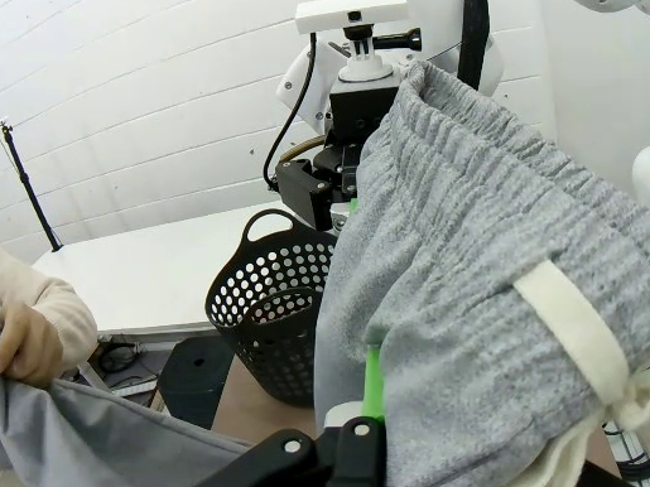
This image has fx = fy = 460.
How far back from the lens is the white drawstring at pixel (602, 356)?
About 74 mm.
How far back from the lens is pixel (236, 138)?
About 1672 mm.
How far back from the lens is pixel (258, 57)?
About 1525 mm.
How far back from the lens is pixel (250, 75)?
About 1558 mm.
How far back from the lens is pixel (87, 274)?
About 1325 mm.
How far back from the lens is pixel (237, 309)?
About 763 mm.
